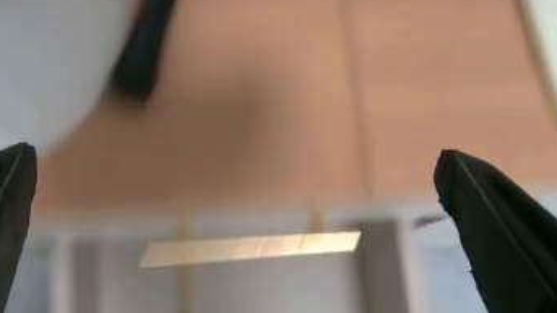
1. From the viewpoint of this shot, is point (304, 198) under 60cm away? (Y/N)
Y
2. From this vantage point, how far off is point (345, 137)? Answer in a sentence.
Its depth is about 26.5cm.
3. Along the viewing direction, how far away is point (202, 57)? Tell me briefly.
26.4cm.
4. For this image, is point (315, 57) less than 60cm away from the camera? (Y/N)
Y
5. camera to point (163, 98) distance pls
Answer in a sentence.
Its depth is about 25.5cm.
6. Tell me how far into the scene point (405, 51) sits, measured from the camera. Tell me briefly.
28.5cm from the camera.
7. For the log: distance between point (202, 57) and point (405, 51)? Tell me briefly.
Around 10.4cm, point to point.
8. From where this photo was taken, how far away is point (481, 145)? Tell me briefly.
27.6cm, roughly.
